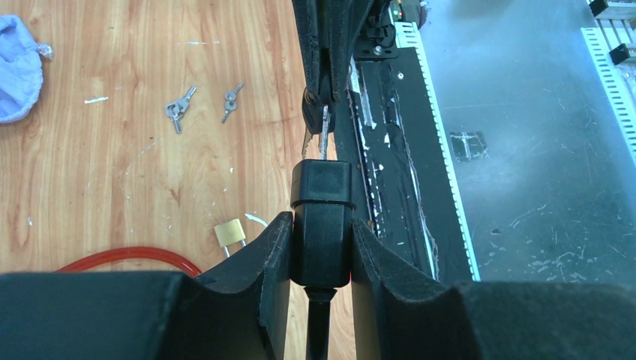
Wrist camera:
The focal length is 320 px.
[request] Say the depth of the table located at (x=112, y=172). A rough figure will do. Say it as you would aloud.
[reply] Three hundred seventy-six millimetres
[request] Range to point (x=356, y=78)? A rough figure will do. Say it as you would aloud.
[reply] Four hundred seventy-six millimetres
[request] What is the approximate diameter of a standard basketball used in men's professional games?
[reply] A standard men's professional basketball is approximately 24 centimetres in diameter.
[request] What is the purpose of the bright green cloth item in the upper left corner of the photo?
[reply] The cloth item is bluish-purple, not green; its purpose is unclear.
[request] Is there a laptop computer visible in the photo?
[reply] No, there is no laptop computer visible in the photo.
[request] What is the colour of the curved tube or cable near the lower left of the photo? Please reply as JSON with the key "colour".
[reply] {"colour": "red"}
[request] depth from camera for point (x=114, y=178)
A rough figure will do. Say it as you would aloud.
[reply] Three hundred seventy-four millimetres
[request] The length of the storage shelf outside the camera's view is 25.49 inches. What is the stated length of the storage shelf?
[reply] 25.49 inches
